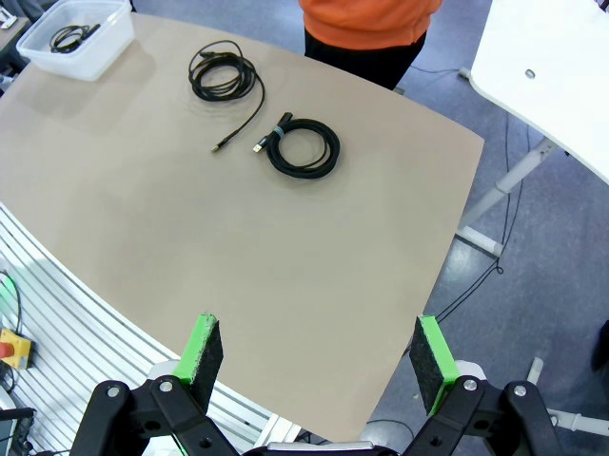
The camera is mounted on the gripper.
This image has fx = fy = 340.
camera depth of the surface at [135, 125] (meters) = 0.603
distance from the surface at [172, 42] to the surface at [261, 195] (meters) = 0.467
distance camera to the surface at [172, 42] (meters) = 0.676
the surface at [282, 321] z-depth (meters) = 0.497
